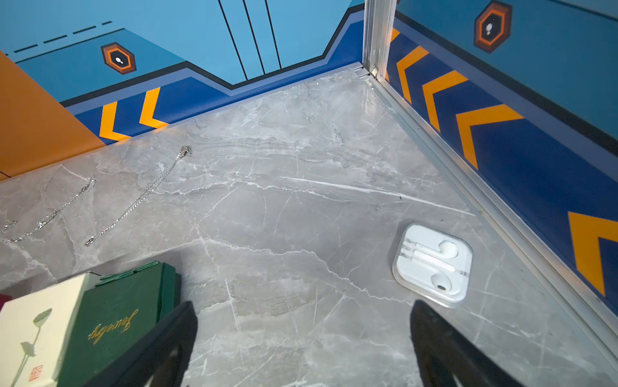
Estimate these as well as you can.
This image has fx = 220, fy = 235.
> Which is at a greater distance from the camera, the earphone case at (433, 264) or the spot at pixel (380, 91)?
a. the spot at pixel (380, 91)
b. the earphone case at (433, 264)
a
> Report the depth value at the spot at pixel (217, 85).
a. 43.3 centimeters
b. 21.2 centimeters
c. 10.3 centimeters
a
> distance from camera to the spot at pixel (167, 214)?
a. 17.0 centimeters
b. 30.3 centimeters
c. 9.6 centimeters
b
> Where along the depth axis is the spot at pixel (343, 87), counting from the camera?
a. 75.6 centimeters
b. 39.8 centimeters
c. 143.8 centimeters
b
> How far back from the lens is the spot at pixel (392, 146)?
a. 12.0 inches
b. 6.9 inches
a
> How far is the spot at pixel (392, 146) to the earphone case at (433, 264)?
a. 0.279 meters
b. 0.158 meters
b
